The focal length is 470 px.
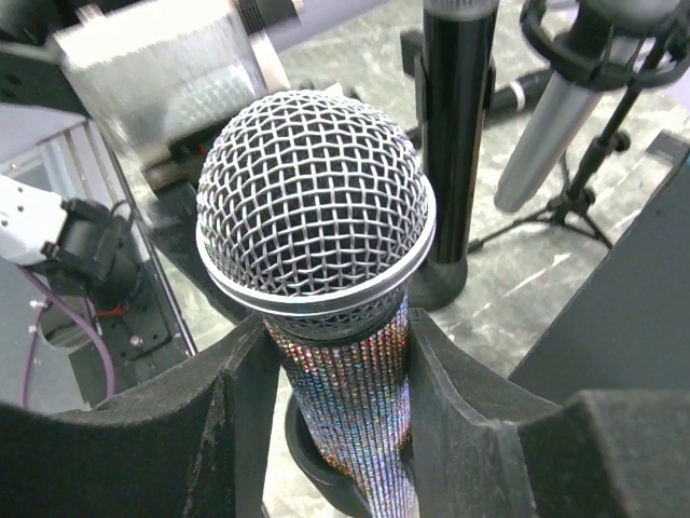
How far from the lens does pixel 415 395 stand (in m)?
0.120

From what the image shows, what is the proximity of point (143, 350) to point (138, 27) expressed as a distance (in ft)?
1.625

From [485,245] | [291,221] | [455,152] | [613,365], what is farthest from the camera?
[485,245]

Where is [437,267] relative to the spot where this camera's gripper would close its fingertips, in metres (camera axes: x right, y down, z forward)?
(0.106, -0.009, 0.383)

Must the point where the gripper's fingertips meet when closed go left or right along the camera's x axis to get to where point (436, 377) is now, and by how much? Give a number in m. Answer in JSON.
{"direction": "right", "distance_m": 0.018}

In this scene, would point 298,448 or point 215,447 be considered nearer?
point 215,447

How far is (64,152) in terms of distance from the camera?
693mm

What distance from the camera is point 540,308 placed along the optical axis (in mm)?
518

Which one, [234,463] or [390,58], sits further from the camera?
[390,58]

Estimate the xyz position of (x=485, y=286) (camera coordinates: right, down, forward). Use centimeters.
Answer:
(16.4, 3.2, 53.7)

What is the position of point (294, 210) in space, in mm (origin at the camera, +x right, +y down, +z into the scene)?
(-9, -8, 83)

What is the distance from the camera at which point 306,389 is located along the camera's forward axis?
4.96 inches

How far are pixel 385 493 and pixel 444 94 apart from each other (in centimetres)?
19.3

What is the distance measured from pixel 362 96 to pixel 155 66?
0.611m

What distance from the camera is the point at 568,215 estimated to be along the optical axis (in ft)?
1.798

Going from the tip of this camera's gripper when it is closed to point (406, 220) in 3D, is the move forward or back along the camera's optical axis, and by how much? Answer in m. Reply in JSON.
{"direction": "back", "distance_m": 0.058}

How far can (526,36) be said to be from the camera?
0.254 meters

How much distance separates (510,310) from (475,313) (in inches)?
1.53

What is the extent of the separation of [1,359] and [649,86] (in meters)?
0.685

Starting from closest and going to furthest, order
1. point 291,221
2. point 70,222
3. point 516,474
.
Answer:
point 516,474
point 291,221
point 70,222

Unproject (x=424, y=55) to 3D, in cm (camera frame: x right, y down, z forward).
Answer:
(4.2, -10.6, 24.2)

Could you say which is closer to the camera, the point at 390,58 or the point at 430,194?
the point at 430,194

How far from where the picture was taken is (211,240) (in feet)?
0.291

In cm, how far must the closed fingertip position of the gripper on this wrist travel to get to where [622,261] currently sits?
23.4

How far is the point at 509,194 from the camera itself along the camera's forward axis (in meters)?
0.379

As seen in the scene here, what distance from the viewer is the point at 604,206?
563mm

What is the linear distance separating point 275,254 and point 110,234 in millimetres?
464
